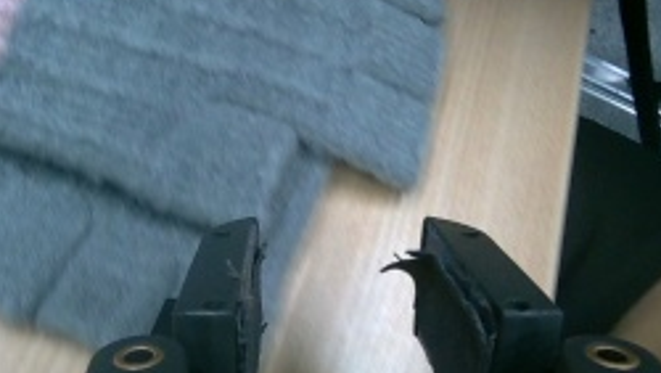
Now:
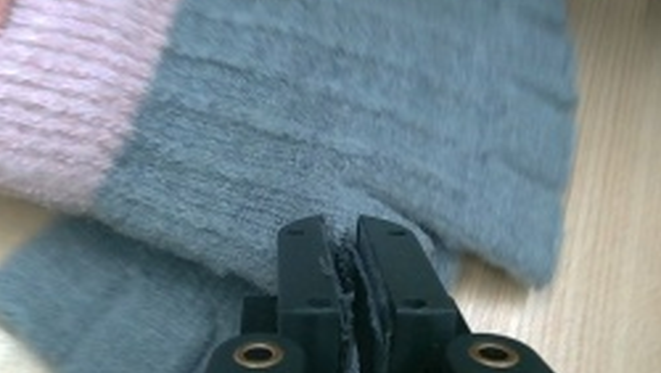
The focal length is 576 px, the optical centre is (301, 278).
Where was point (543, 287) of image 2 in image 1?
[410, 187]
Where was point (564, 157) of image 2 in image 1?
[439, 73]
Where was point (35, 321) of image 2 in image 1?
out of view
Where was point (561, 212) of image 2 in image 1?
[434, 123]
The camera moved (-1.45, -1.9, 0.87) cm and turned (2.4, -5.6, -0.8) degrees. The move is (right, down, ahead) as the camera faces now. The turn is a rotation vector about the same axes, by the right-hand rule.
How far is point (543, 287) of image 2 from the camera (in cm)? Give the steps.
Same point in image 1: (410, 187)
Lens distortion: small
Without the rotation = (410, 187) rotated by (-2.4, 5.6, 0.8) degrees = (470, 212)
Parallax in y = 212 − 287 = -75 px
Pixels from centre = 212 − 278 = -66 px
Depth = (focal length × move down − pixels from centre × move ahead) ÷ parallax = (576 × (-1.9) − (-66) × 0.87) ÷ (-75) = (-1094.4 − (-57.42)) ÷ (-75) = -1036.98 ÷ (-75) = 13.8 cm
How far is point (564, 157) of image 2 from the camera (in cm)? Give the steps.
Same point in image 1: (439, 73)
Lens distortion: small
Without the rotation = (439, 73) rotated by (-2.4, 5.6, 0.8) degrees = (501, 97)
Parallax in x = 501 − 564 = -63 px
Pixels from centre = 501 − 301 = 200 px
Depth = (focal length × move right − pixels from centre × move ahead) ÷ parallax = (576 × (-1.45) − 200 × 0.87) ÷ (-63) = (-835.2 − 174) ÷ (-63) = -1009.2 ÷ (-63) = 16.0 cm
